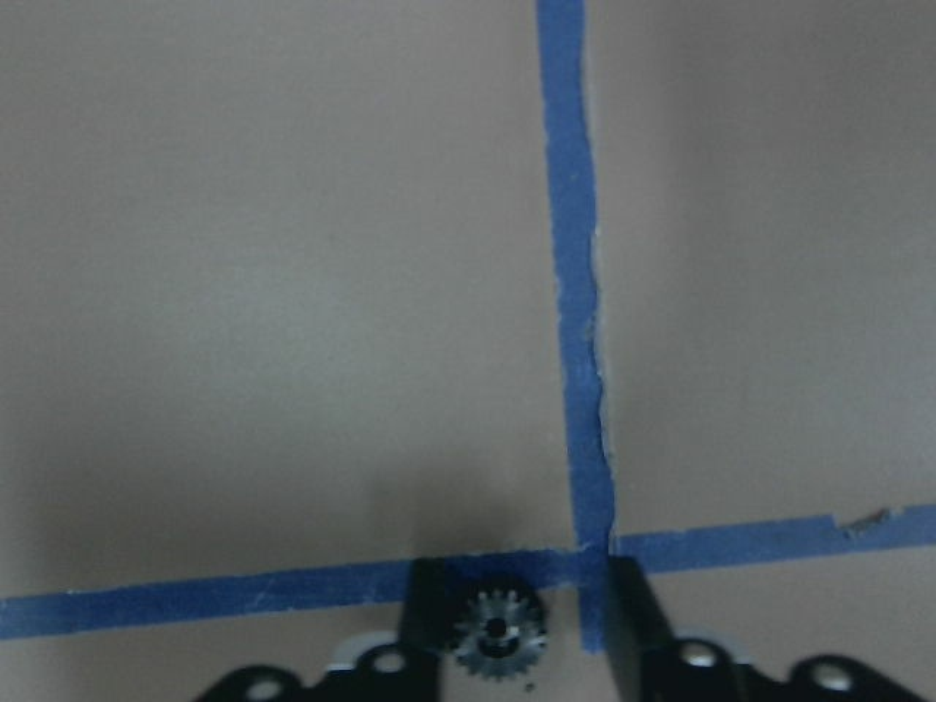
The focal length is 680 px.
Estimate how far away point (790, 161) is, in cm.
14.4
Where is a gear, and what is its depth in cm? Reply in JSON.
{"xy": [502, 625], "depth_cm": 15.1}
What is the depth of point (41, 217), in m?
0.144
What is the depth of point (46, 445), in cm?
15.1
